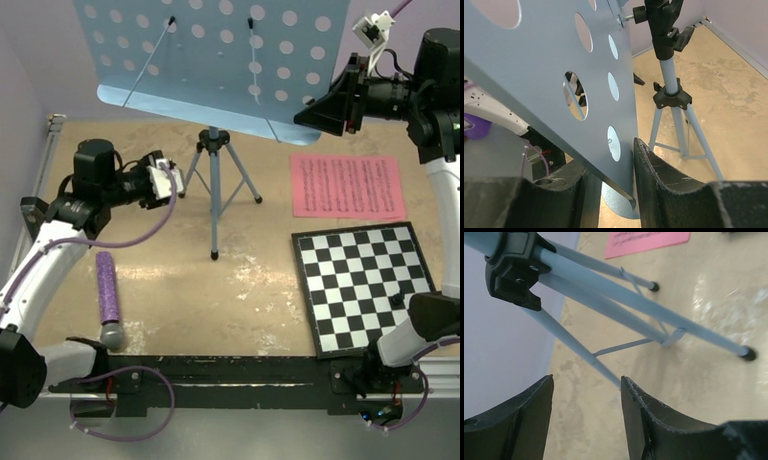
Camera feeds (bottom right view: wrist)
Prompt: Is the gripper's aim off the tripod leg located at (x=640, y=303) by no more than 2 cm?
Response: no

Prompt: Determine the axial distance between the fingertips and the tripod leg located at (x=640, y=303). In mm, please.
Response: 68

